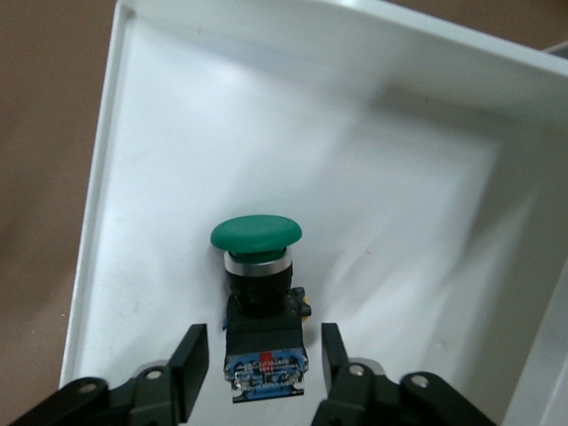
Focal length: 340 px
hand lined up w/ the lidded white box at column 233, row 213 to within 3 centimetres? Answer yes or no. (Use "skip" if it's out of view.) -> skip
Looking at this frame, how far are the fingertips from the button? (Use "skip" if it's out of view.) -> ~2.4 centimetres
